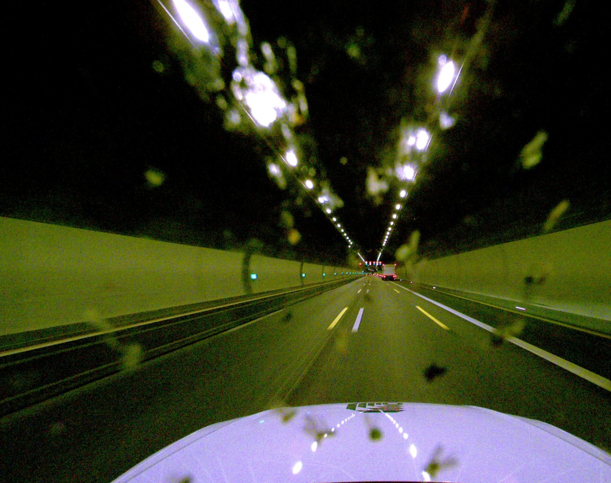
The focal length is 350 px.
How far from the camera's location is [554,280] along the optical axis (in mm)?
12087

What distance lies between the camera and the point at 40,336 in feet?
31.9

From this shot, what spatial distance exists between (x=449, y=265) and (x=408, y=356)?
2742 cm

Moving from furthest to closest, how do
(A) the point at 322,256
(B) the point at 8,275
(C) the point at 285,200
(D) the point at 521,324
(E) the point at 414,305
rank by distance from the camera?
(A) the point at 322,256
(C) the point at 285,200
(E) the point at 414,305
(B) the point at 8,275
(D) the point at 521,324

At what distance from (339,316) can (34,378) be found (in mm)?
8416

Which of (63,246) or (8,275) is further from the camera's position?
(63,246)

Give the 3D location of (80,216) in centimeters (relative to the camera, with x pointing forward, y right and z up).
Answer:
(1264, -692, 71)

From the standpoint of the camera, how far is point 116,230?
14.2 meters

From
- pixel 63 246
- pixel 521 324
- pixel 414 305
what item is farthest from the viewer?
pixel 414 305

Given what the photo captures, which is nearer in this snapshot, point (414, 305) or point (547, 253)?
point (547, 253)

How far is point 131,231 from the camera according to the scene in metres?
15.0

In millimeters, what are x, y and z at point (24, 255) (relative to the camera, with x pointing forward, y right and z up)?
(11118, -7484, -445)

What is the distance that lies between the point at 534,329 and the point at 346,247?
65757mm

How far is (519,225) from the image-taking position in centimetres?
1431

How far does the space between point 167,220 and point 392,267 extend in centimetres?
5810

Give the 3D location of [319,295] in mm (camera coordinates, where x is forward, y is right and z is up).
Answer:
(24495, 1174, -3763)

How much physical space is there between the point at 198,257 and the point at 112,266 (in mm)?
6242

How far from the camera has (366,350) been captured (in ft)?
21.8

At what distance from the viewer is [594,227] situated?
953 cm

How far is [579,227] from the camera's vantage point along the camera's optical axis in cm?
1027

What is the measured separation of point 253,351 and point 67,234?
27.8ft

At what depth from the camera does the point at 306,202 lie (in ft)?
94.1

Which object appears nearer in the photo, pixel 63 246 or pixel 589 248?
pixel 589 248
